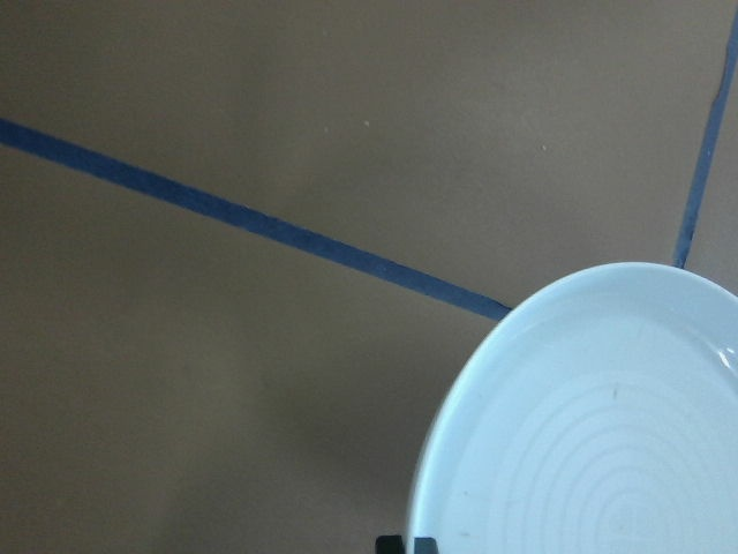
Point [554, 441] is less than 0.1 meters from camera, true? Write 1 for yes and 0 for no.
0
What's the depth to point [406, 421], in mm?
The depth of point [406, 421] is 254 millimeters.
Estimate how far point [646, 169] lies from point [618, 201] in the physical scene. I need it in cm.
Point [646, 169] lies at a distance from point [618, 201] of about 2.6 centimeters.
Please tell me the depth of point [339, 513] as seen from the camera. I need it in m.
The z-distance from the camera to point [339, 513] is 0.244 meters.
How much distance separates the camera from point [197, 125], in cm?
The range from the camera to point [197, 125] is 22.8 centimeters.
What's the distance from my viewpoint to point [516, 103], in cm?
In camera coordinates, point [516, 103] has a depth of 27.2 centimeters.
